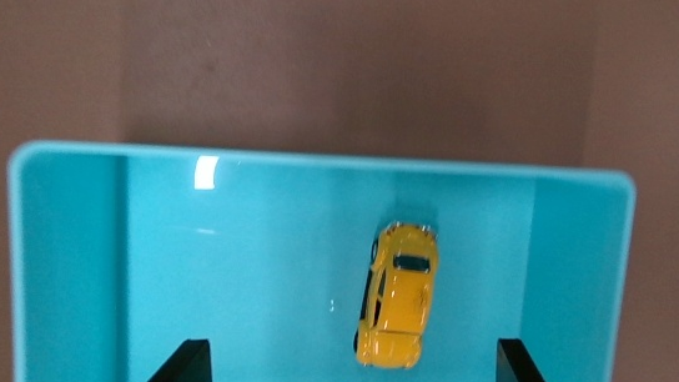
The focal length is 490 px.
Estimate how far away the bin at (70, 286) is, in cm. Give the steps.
True size ≈ 32.6 cm
Edges: (12, 294), (617, 327)
Size in pixels = √((617 − 12)² + (327 − 294)²) = 606 px
Distance = focal length × true size ÷ size in pixels = 490 × 32.6 ÷ 606 = 26.4 cm
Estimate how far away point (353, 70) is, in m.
0.337
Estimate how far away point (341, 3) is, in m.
0.330
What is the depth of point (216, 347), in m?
0.342
